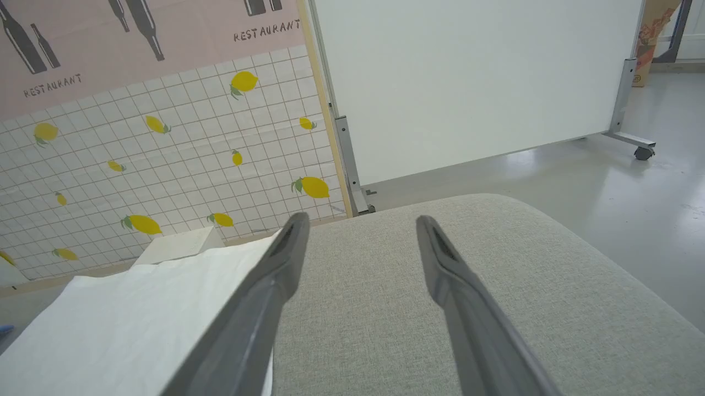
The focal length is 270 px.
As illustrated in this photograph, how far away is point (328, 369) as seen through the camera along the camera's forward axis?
221 millimetres

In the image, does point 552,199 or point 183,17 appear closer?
point 183,17

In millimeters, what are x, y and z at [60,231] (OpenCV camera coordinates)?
(-1007, 120, 887)

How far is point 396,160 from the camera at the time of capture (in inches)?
42.90

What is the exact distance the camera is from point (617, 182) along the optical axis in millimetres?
912

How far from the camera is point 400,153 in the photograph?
107.7cm

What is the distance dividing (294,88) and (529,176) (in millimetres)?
939

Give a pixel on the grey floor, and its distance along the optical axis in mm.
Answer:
[634,181], 890 mm

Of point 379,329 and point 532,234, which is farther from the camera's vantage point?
point 532,234

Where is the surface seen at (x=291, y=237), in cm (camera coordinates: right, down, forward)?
(-2.2, 1.5, 9.7)

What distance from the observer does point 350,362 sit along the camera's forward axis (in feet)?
0.739

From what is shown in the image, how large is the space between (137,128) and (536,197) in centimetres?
128.9

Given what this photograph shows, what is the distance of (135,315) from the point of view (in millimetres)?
317

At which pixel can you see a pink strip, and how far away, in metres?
(137, 38), 0.657 metres

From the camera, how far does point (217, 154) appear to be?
2.689 feet

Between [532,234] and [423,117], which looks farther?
[423,117]

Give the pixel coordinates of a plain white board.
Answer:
[468,77]

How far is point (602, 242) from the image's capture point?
71.9 cm

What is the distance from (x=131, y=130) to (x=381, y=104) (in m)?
0.784

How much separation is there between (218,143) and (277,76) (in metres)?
0.267
